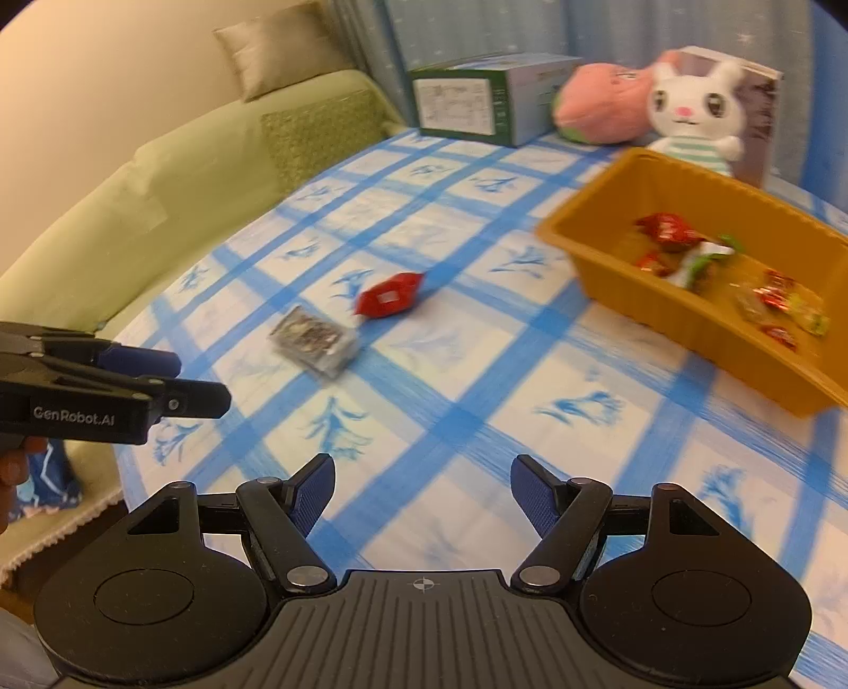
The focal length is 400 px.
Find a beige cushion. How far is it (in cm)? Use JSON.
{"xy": [290, 46], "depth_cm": 106.8}
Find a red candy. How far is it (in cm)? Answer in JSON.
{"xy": [390, 297], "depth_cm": 32.0}
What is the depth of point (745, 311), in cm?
24.1
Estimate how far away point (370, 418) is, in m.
0.27
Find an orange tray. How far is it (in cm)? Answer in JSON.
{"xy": [593, 226], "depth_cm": 29.6}
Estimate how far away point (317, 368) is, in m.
0.29
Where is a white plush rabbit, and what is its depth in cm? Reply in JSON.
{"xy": [699, 115], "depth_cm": 28.4}
